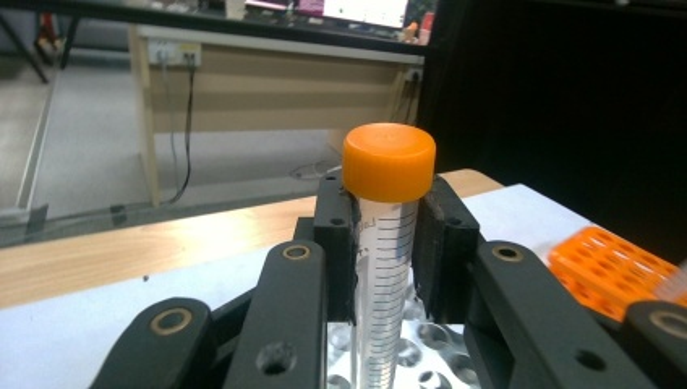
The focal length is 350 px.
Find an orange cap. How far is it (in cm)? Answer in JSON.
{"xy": [388, 161], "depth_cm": 8.5}
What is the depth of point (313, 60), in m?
1.526
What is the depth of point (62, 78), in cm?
274.8
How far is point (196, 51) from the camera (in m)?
1.272
